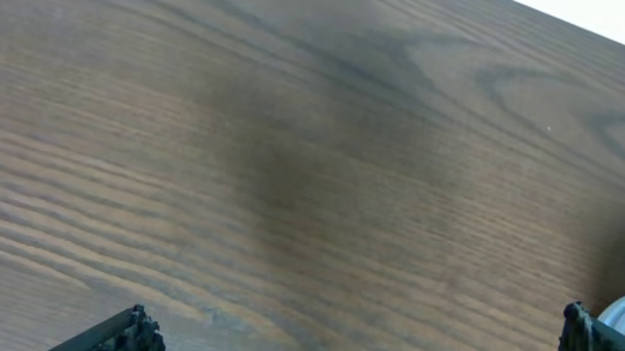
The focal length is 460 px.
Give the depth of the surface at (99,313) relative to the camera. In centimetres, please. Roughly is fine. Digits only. 29
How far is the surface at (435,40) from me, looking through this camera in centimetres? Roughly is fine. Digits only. 39
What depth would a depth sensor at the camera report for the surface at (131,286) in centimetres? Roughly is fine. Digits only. 30
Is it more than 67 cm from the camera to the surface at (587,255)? No
